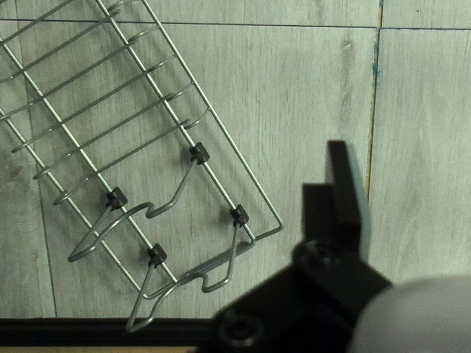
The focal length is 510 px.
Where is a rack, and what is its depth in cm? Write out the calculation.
Pixel: (121, 213)
Opposite edges: (12, 150), (173, 42)
Apparent size = √((173 - 12)² + (150 - 42)²) = 194 px
Real size ≈ 17.6 cm
Depth = focal length × real size / apparent size = 510 × 17.6 / 194 = 46.3 cm
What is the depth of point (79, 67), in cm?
44.1
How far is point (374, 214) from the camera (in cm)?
49.4
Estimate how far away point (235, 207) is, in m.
0.478
